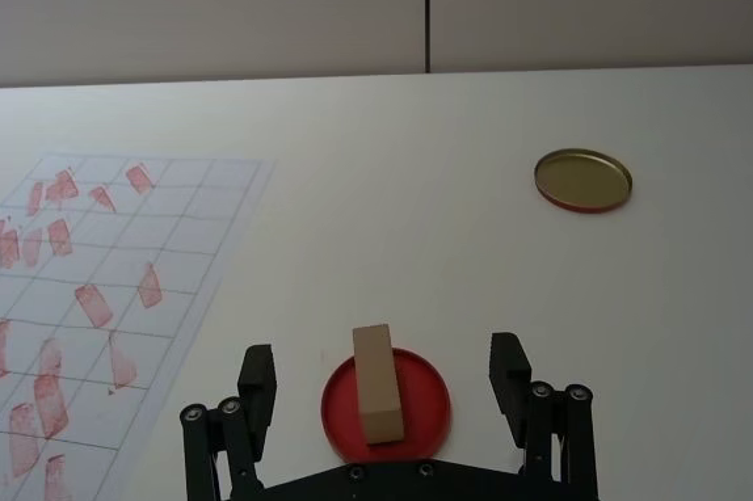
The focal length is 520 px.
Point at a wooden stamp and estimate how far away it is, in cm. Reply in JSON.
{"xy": [377, 386], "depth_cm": 23.3}
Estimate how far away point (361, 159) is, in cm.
40.6
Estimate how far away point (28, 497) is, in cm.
24.5
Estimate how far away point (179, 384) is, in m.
0.282
